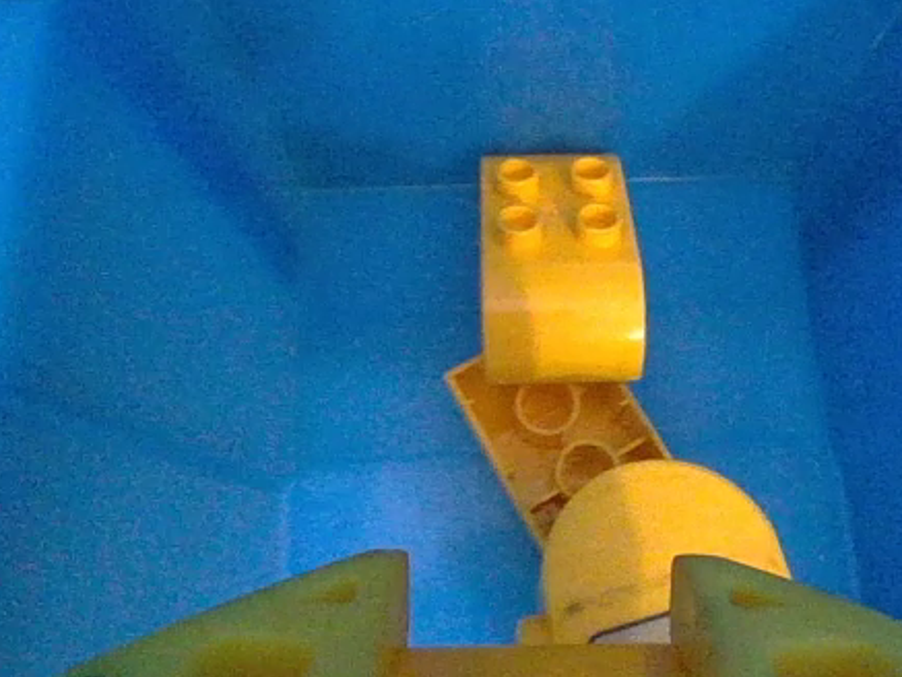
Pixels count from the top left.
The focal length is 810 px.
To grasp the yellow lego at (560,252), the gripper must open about 1.2 inches.
